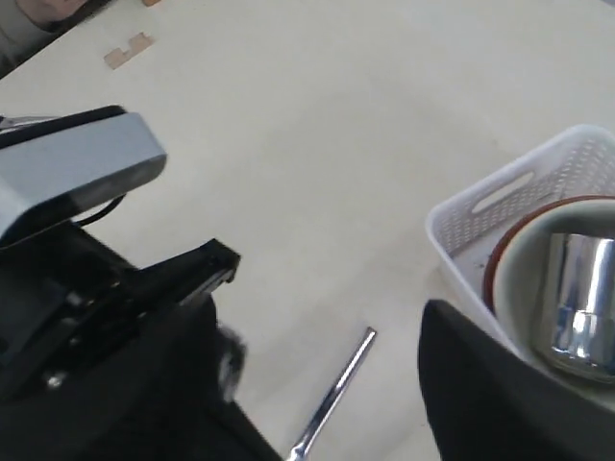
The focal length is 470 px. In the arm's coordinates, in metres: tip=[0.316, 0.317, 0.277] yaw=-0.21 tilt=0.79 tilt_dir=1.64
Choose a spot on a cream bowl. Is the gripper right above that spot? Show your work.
Cream bowl: at (524, 279)
Going straight down, the gripper lands at: (394, 388)
Error right in the picture ≈ 0.095 m
Error up in the picture ≈ 0.068 m
Picture right, in the arm's axes = (cos(yaw), sin(yaw)) = (cos(-0.21), sin(-0.21)) = (0.978, -0.208)
Picture up, in the arm's axes = (-sin(yaw), cos(yaw)) = (0.208, 0.978)
Move = error right × picture right + error up × picture up = 0.095 × (0.978, -0.208) + 0.068 × (0.208, 0.978) = (0.107, 0.047) m
Target = tip + move = (0.316, 0.317) + (0.107, 0.047) = (0.423, 0.364) m
Distance to move = √(0.107² + 0.047²) = 0.117 m
Lined up (within 0.02 m)? 0.117 ≥ 0.02, so no
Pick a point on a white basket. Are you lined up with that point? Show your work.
White basket: at (500, 202)
Going straight down, the gripper lands at: (394, 388)
Error right in the picture ≈ 0.091 m
Error up in the picture ≈ 0.134 m
Picture right, in the arm's axes = (cos(yaw), sin(yaw)) = (cos(-0.21), sin(-0.21)) = (0.978, -0.208)
Picture up, in the arm's axes = (-sin(yaw), cos(yaw)) = (0.208, 0.978)
Move = error right × picture right + error up × picture up = 0.091 × (0.978, -0.208) + 0.134 × (0.208, 0.978) = (0.117, 0.112) m
Target = tip + move = (0.316, 0.317) + (0.117, 0.112) = (0.433, 0.429) m
Distance to move = √(0.117² + 0.112²) = 0.162 m
Lined up (within 0.02 m)? 0.162 ≥ 0.02, so no
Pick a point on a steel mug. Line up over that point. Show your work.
Steel mug: at (577, 299)
Going straight down, the gripper lands at: (394, 388)
Error right in the picture ≈ 0.117 m
Error up in the picture ≈ 0.049 m
Picture right, in the arm's axes = (cos(yaw), sin(yaw)) = (cos(-0.21), sin(-0.21)) = (0.978, -0.208)
Picture up, in the arm's axes = (-sin(yaw), cos(yaw)) = (0.208, 0.978)
Move = error right × picture right + error up × picture up = 0.117 × (0.978, -0.208) + 0.049 × (0.208, 0.978) = (0.125, 0.024) m
Target = tip + move = (0.316, 0.317) + (0.125, 0.024) = (0.441, 0.341) m
Distance to move = √(0.125² + 0.024²) = 0.127 m
Lined up already (within 0.02 m)? 0.127 ≥ 0.02, so no
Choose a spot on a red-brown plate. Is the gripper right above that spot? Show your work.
Red-brown plate: at (492, 270)
Going straight down, the gripper lands at: (394, 388)
Error right in the picture ≈ 0.079 m
Error up in the picture ≈ 0.081 m
Picture right, in the arm's axes = (cos(yaw), sin(yaw)) = (cos(-0.21), sin(-0.21)) = (0.978, -0.208)
Picture up, in the arm's axes = (-sin(yaw), cos(yaw)) = (0.208, 0.978)
Move = error right × picture right + error up × picture up = 0.079 × (0.978, -0.208) + 0.081 × (0.208, 0.978) = (0.094, 0.063) m
Target = tip + move = (0.316, 0.317) + (0.094, 0.063) = (0.410, 0.380) m
Distance to move = √(0.094² + 0.063²) = 0.113 m
Lined up (within 0.02 m)? 0.113 ≥ 0.02, so no
